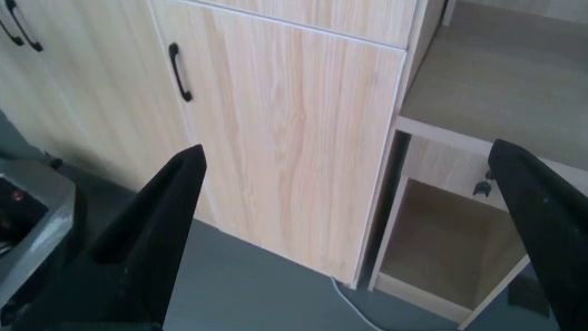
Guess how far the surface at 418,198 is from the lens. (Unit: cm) around 113.7cm
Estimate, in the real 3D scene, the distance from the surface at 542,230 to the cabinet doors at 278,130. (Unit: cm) around 65.2cm
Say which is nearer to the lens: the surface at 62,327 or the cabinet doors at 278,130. the surface at 62,327
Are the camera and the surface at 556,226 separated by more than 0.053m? yes
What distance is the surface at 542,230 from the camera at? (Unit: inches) around 3.8in
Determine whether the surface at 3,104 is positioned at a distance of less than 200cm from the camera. yes
